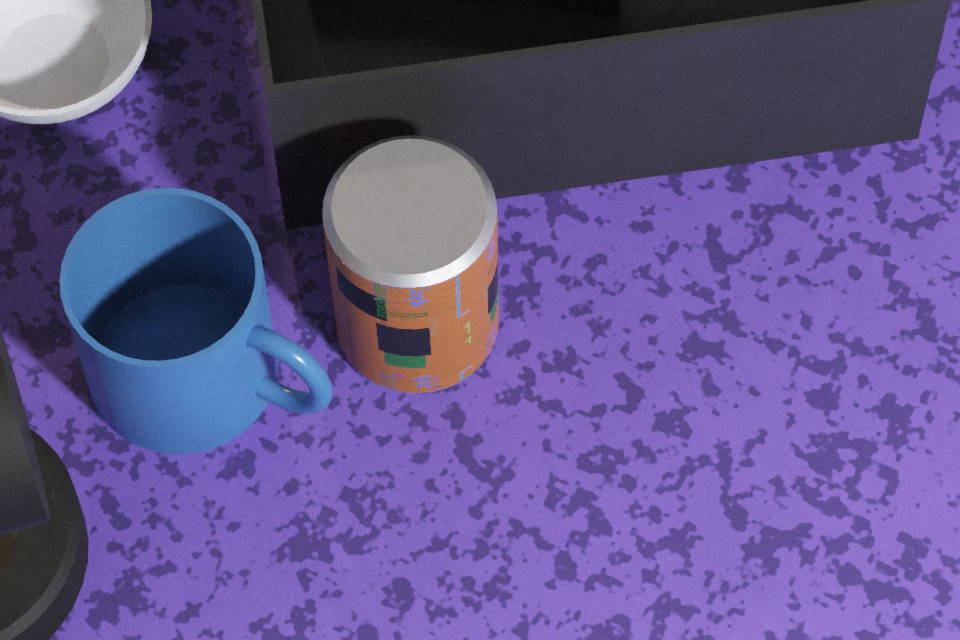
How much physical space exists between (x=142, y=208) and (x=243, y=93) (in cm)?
13.6

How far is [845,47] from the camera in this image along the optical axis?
1275 millimetres

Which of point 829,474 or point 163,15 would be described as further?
point 163,15

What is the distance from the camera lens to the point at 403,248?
1.210 meters

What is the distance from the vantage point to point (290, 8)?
4.569ft

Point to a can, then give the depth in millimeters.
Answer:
(413, 262), 1207 millimeters

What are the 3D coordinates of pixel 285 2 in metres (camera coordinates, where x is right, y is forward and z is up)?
(-0.094, 1.394, 0.153)

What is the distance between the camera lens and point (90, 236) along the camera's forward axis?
4.094ft

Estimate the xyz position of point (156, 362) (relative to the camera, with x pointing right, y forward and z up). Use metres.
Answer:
(-0.136, 1.211, -0.018)

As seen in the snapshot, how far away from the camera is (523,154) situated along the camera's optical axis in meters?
1.314

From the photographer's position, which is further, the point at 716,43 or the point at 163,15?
the point at 163,15

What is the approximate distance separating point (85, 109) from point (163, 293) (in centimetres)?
9.4

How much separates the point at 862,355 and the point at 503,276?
0.168 metres

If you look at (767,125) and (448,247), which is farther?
(767,125)

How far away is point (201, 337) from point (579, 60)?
217 mm

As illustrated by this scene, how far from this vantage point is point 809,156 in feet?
4.444

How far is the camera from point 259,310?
1.233 m

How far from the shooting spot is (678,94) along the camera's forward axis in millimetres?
1288
